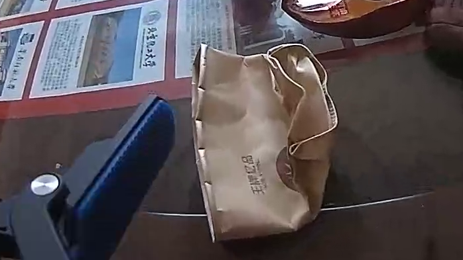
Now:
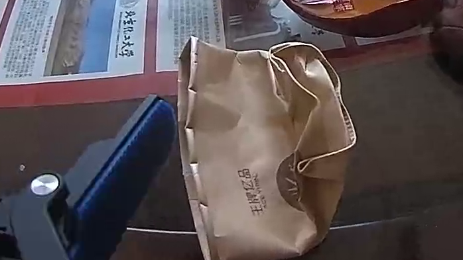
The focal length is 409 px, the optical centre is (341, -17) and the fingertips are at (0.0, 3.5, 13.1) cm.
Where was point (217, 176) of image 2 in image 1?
[222, 160]
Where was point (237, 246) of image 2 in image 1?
[238, 220]
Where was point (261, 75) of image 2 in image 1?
[263, 74]
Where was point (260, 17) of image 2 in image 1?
[267, 26]
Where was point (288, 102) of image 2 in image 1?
[282, 96]
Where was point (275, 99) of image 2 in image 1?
[274, 95]
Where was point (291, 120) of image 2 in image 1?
[287, 111]
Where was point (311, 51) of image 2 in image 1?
[301, 50]
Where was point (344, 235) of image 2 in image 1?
[339, 214]
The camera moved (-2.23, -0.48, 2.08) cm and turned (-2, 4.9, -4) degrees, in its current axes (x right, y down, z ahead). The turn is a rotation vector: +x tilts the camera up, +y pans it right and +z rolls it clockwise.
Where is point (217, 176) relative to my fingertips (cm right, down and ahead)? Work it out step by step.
Same point in image 1: (222, 160)
Lens distortion: large, but it has little effect on this depth
Corrected for the turn = (222, 160) rotated by (2, -4.9, 4) degrees = (173, 138)
Shift in x = 173 - 217 = -44 px
Pixels from centre = 173 - 341 = -168 px
Depth = (focal length * move right - pixels from centre * move ahead) / shift = (409 * (-2.23) - (-168) * 2.08) / (-44) = (-912.07 - (-349.44)) / (-44) = -562.63 / (-44) = 12.8 cm
Right of the camera ≈ -4.4 cm
Down from the camera ≈ 6.8 cm
From the fingertips = (right, down, depth) - fingertips = (-4.4, 6.8, 12.8) - (0.0, 3.5, 13.1) = (-4.4, 3.3, -0.3) cm
Would the fingertips close on that exact spot? no
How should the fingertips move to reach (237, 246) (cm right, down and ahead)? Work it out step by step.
Same point in image 1: (238, 220)
Lens distortion: large, but it has little effect on this depth
Corrected for the turn = (238, 220) rotated by (2, -4.9, 4) degrees = (186, 198)
Shift in x = 186 - 237 = -51 px
Pixels from centre = 186 - 341 = -155 px
Depth = (focal length * move right - pixels from centre * move ahead) / shift = (409 * (-2.23) - (-155) * 2.08) / (-51) = (-912.07 - (-322.4)) / (-51) = -589.67 / (-51) = 11.6 cm
Right of the camera ≈ -3.6 cm
Down from the camera ≈ 9.1 cm
From the fingertips = (right, down, depth) - fingertips = (-3.6, 9.1, 11.6) - (0.0, 3.5, 13.1) = (-3.6, 5.6, -1.5) cm
Would the fingertips close on that exact spot? no
